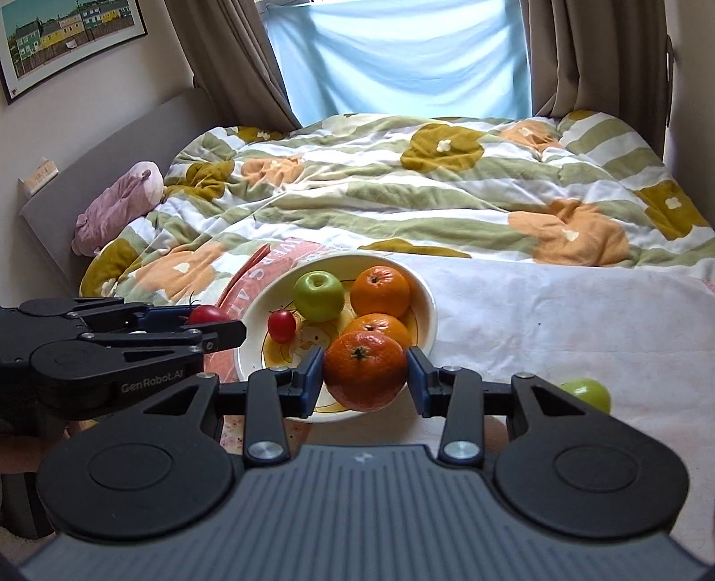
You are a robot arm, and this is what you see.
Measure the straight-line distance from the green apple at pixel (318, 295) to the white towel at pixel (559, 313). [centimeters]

Roughly 24.5 centimetres

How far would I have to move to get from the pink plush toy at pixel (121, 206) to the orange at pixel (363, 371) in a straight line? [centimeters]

Roughly 113.2 centimetres

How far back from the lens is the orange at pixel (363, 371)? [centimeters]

Roughly 11.5 centimetres

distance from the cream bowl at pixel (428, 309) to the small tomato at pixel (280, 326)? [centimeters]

Roughly 14.8 centimetres

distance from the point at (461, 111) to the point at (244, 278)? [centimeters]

Roughly 131.5 centimetres

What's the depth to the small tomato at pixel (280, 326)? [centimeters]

Roughly 33.2 centimetres

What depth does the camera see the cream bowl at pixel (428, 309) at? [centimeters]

Roughly 30.1 centimetres

